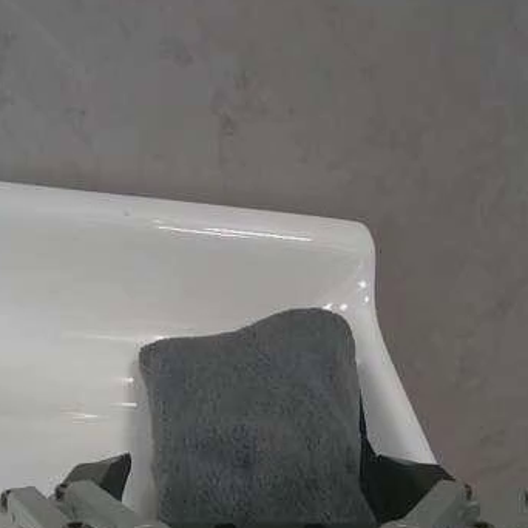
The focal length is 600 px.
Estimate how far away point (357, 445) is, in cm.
22.3
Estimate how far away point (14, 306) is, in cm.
28.2
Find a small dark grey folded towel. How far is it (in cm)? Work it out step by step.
Location: (255, 414)
Opposite edges: (151, 435), (361, 413)
Size in pixels = sqrt((361 - 151)^2 + (435 - 413)^2) = 211 px
Physical size ≈ 8.4 cm
Depth = focal length * physical size / size in pixels = 600 * 8.4 / 211 = 23.9 cm
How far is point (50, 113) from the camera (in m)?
0.27
